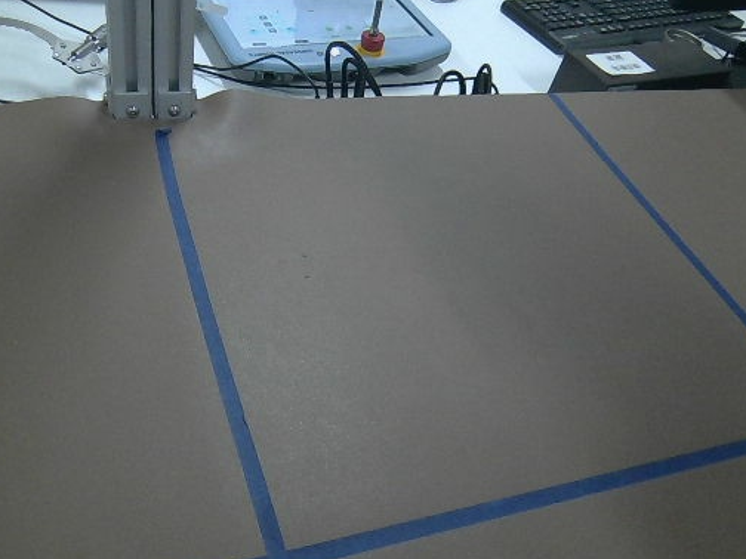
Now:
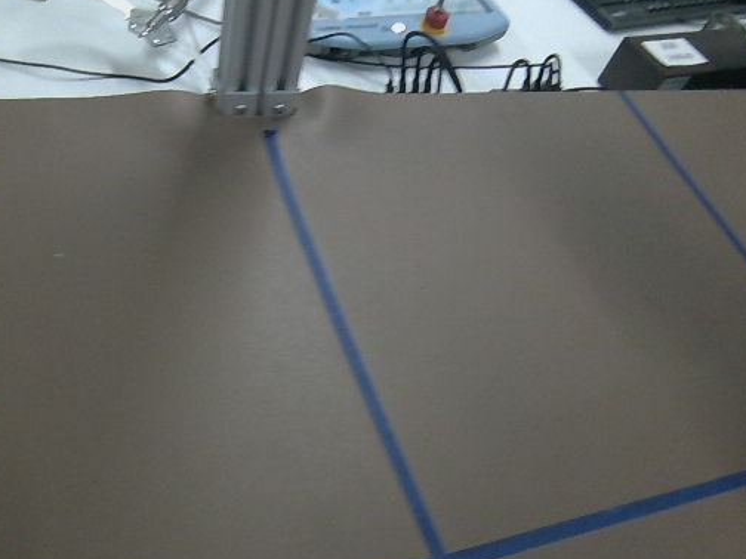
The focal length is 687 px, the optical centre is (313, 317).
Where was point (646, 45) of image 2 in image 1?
[590, 57]
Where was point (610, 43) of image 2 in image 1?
[558, 62]
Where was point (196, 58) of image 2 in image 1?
hidden
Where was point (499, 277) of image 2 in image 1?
[392, 267]
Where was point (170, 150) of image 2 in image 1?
[50, 151]
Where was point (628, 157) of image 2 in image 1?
[552, 153]
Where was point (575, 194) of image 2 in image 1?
[488, 188]
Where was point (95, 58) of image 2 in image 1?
[24, 90]
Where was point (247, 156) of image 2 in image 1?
[131, 155]
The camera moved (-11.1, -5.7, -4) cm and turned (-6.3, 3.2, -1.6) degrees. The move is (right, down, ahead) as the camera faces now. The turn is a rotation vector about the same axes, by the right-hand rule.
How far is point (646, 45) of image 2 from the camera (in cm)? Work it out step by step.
Match in image 1: (590, 57)
Lens distortion: small
Without the rotation = (590, 57) rotated by (6.3, -3.2, 1.6) degrees = (567, -19)
Parallax in x = 567 − 646 = -79 px
Pixels from centre = 567 − 313 = 254 px
Depth = (focal length × move right − pixels from centre × move ahead) ÷ parallax = (687 × (-11.1) − 254 × (-4)) ÷ (-79) = (-7625.7 − (-1016)) ÷ (-79) = -6609.7 ÷ (-79) = 83.7 cm
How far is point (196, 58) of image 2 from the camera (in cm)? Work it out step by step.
Match in image 1: hidden, so can't triangulate
Estimated depth ≈ 75.1 cm
